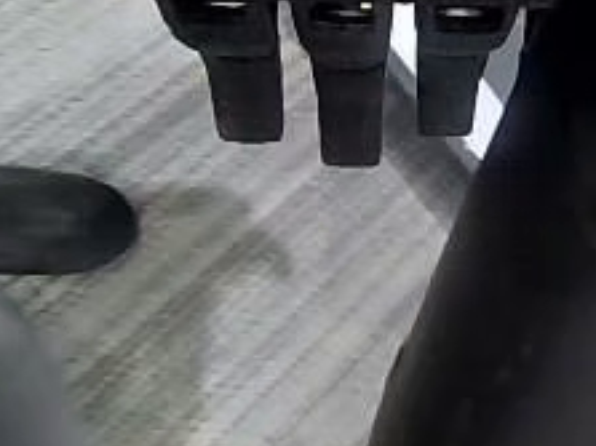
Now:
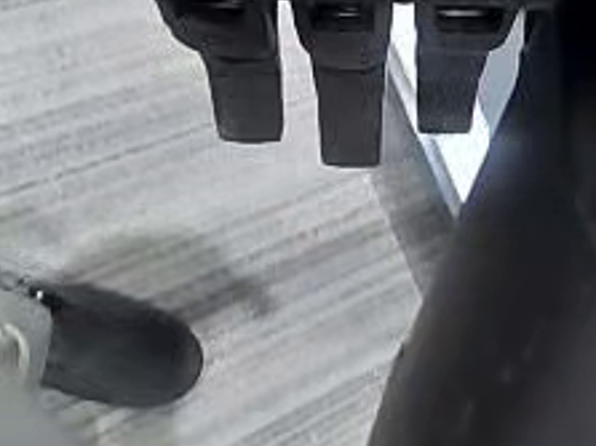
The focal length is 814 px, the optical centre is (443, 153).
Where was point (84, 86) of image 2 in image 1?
out of view
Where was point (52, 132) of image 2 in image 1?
out of view
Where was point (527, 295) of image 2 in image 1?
on the gripper
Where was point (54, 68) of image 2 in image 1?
out of view
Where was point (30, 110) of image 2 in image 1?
out of view
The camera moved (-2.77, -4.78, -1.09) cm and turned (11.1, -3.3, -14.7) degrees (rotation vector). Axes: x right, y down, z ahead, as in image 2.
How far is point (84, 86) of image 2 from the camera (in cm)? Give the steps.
Match in image 1: out of view, so can't triangulate
Estimated depth ≈ 62.1 cm
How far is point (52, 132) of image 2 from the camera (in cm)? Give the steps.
Match in image 1: out of view, so can't triangulate
Estimated depth ≈ 60.8 cm
